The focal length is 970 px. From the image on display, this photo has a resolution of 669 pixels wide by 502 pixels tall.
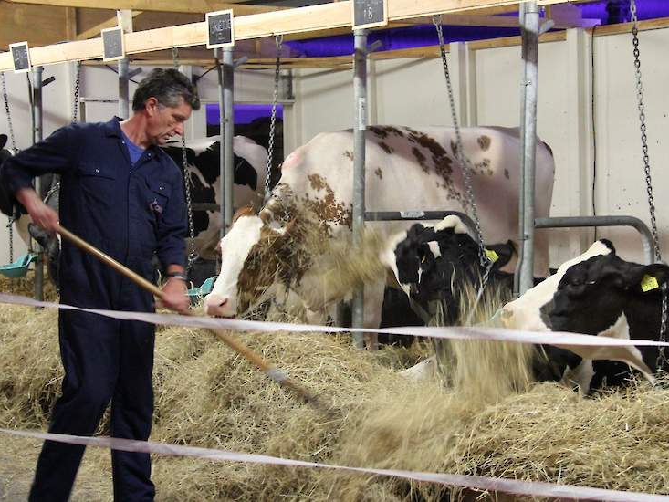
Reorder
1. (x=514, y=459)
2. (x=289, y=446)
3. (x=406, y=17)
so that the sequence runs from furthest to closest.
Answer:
(x=406, y=17) → (x=289, y=446) → (x=514, y=459)

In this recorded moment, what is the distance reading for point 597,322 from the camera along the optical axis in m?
4.42

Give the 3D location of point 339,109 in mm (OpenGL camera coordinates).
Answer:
(50, 1521, -10459)

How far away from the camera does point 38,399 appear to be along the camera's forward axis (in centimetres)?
556

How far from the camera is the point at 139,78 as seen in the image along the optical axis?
449 inches

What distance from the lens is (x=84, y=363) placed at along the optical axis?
3502mm

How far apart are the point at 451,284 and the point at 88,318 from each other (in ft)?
8.28

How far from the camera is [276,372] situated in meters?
3.67

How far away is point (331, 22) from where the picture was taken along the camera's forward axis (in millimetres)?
5274

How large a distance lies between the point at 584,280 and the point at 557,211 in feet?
13.5

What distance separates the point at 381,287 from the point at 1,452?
8.00 ft

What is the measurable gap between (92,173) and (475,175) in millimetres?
4546

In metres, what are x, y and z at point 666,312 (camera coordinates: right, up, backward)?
(1.54, -0.29, -4.45)

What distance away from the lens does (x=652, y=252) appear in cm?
503

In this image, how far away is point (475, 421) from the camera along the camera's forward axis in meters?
3.51

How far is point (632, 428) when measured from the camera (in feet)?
10.8

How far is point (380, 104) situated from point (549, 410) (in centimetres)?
662

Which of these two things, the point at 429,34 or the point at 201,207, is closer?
the point at 201,207

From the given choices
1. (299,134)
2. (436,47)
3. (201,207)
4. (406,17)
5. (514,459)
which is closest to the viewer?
(514,459)

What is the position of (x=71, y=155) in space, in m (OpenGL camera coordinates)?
(-0.97, 0.35, -3.61)

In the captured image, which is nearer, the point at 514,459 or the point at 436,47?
the point at 514,459

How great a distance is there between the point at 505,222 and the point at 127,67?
125 inches
